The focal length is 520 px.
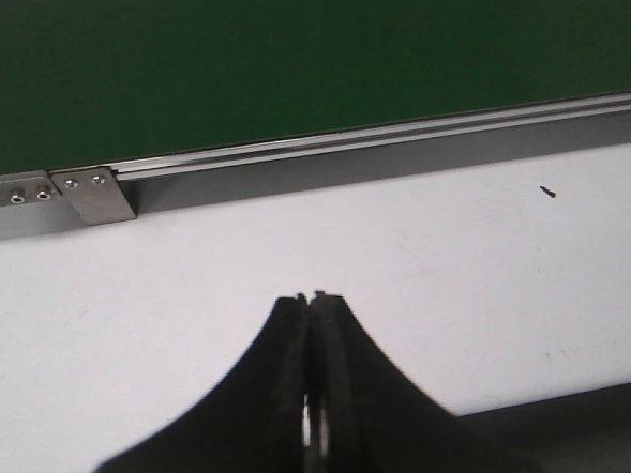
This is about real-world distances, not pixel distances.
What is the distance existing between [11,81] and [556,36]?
1.217ft

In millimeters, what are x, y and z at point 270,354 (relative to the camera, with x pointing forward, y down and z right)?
(94, 21, -8)

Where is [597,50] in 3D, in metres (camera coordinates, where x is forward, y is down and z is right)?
(0.369, -0.131, 0.198)

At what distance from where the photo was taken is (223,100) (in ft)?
1.10

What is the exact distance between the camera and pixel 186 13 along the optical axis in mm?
361

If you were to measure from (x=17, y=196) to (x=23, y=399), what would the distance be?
122mm

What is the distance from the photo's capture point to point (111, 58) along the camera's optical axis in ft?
1.12

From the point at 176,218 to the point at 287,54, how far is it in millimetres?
140

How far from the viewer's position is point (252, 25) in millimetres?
362

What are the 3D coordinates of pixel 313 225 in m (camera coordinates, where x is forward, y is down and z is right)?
(0.379, -0.008, -0.002)

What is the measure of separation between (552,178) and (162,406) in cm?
32.2

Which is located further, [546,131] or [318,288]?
[546,131]

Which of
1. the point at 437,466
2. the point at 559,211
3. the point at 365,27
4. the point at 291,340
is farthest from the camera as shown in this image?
the point at 559,211

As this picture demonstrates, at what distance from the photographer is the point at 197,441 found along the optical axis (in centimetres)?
6.6

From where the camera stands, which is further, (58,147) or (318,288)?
(318,288)

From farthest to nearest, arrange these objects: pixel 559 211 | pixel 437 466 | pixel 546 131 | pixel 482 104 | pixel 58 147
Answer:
pixel 546 131, pixel 559 211, pixel 482 104, pixel 58 147, pixel 437 466

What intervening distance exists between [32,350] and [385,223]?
24.7 cm

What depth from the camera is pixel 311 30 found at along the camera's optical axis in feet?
1.19

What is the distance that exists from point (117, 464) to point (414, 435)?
35 millimetres

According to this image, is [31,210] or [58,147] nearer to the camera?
[58,147]

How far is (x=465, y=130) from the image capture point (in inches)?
13.91

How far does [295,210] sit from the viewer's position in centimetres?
38.3

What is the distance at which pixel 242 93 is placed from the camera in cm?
33.8
